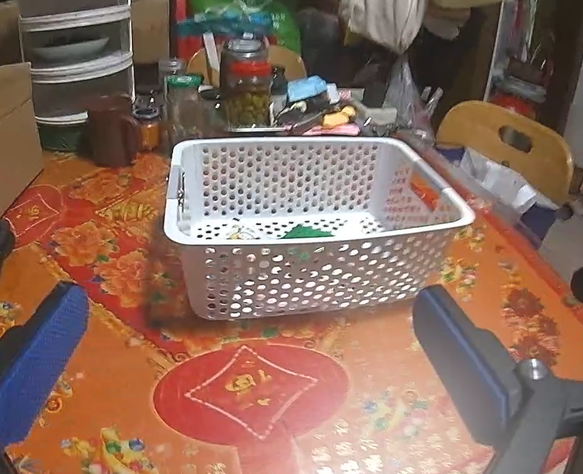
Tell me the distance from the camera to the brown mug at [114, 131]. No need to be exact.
600 millimetres.
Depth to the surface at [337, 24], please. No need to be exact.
1250 millimetres.
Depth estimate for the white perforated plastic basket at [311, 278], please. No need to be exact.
361 millimetres.
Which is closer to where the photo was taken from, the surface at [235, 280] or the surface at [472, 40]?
The surface at [235, 280].
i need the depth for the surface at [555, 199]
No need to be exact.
727 millimetres.
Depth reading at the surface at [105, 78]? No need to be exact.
633 millimetres.
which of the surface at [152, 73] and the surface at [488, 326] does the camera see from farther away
The surface at [152, 73].
